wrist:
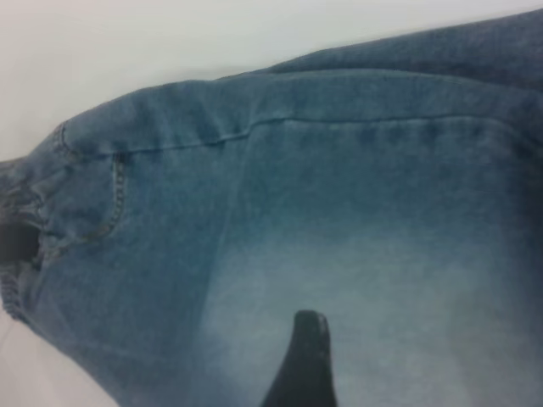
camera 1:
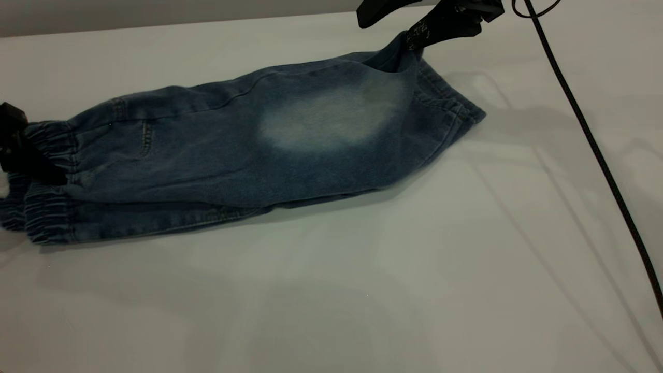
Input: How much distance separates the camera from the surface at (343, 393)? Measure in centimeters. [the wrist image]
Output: 25.8
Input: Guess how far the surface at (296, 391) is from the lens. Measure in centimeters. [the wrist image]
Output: 9.0
